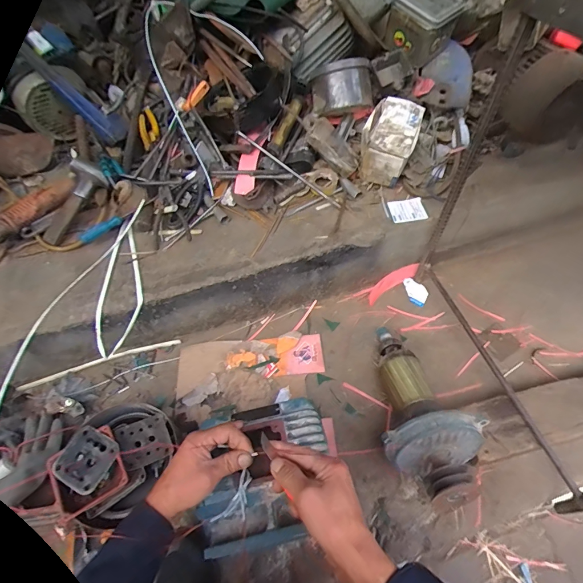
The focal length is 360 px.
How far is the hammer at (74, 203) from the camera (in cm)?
84.0
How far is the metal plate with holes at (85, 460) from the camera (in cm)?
60.7
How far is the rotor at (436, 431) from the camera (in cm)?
66.6
